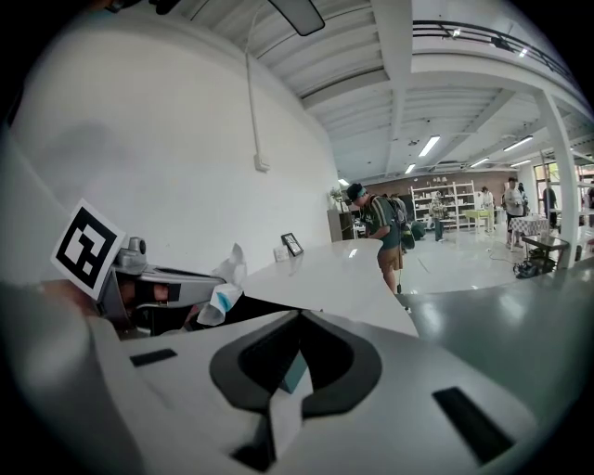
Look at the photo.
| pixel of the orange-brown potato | no orange-brown potato visible |
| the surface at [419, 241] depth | 3675 mm |
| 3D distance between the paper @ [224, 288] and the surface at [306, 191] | 1168 mm |
